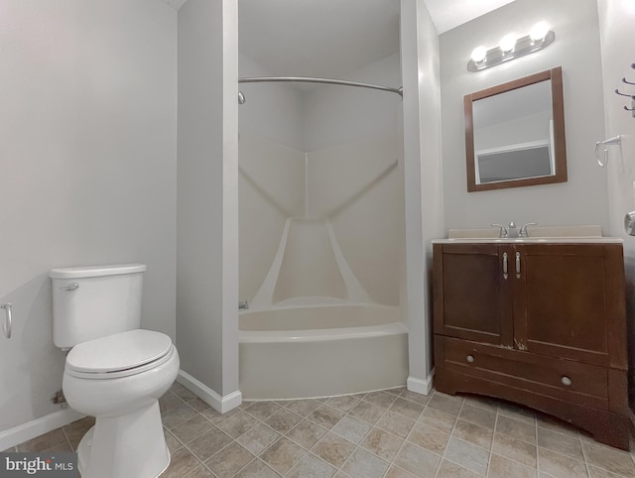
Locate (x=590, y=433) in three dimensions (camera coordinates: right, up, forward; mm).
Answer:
(1198, -855, 1180)

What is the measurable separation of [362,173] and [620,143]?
1.58 meters

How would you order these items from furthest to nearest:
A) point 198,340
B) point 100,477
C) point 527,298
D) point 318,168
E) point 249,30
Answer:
1. point 318,168
2. point 249,30
3. point 198,340
4. point 527,298
5. point 100,477

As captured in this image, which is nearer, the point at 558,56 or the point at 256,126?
the point at 558,56

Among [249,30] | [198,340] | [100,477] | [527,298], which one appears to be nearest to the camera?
[100,477]

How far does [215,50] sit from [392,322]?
2015 millimetres

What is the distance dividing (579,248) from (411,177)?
2.77 ft

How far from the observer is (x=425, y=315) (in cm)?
157

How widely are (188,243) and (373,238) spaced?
58.4 inches

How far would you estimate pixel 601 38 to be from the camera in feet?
4.94

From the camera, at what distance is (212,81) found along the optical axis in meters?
1.49

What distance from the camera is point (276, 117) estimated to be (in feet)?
8.51

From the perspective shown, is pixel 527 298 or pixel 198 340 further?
pixel 198 340

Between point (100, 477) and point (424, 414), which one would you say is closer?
point (100, 477)

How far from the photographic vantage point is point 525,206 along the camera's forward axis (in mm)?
1712

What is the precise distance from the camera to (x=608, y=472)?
101cm

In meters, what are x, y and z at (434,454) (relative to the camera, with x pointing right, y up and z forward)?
(0.48, -0.88, 1.10)

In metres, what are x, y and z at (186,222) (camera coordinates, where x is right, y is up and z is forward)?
(-0.82, 0.10, 1.69)

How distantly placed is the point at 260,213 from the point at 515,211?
1894 mm

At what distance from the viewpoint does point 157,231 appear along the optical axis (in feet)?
5.54

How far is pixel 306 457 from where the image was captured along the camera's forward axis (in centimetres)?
109

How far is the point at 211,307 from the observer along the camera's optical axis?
1471 mm

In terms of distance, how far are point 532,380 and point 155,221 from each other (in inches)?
87.8
